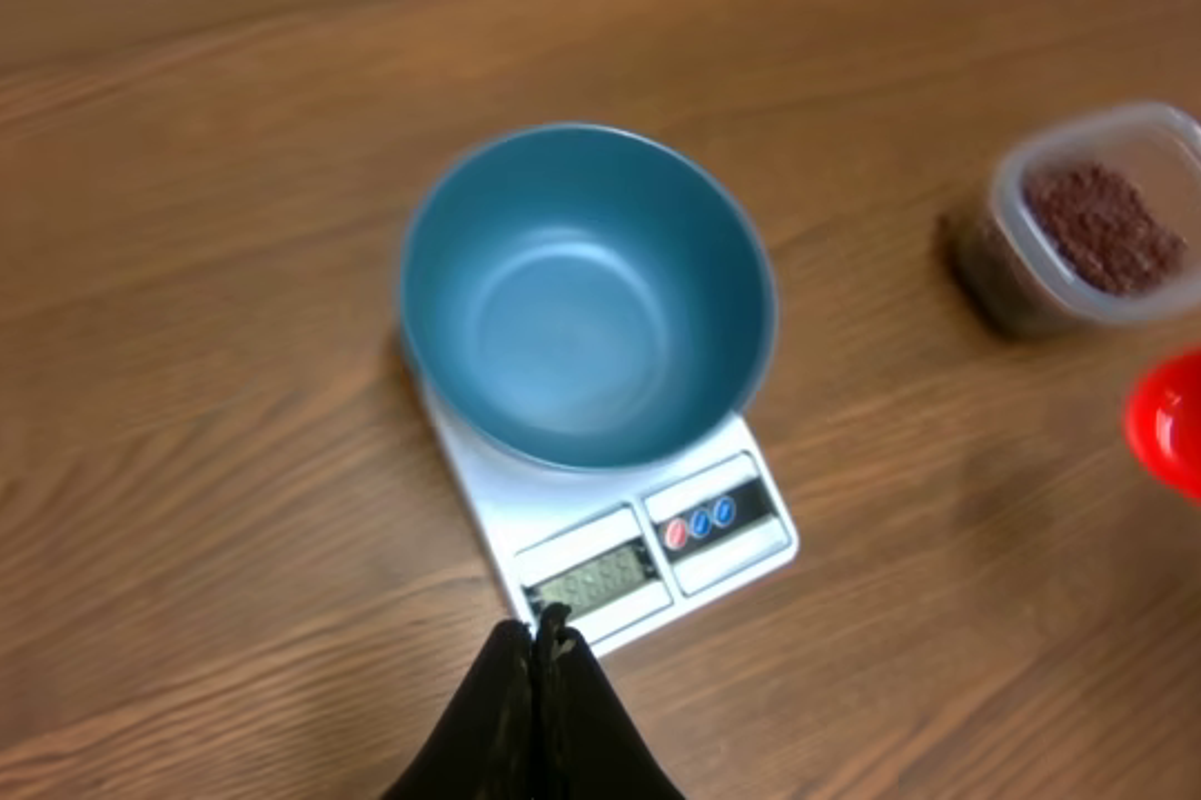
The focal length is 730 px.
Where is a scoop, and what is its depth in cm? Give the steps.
Location: (1193, 401)
Edges: (1189, 354), (1189, 494)
Span in the image = 494 − 354 = 140 px
Real span ≈ 5.7 cm
Depth = focal length × real span / span in the image = 730 × 5.7 / 140 = 29.7 cm
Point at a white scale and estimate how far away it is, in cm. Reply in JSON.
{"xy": [628, 543], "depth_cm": 36.3}
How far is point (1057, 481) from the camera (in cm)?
43.2
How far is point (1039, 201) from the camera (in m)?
0.45
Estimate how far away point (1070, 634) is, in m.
0.40
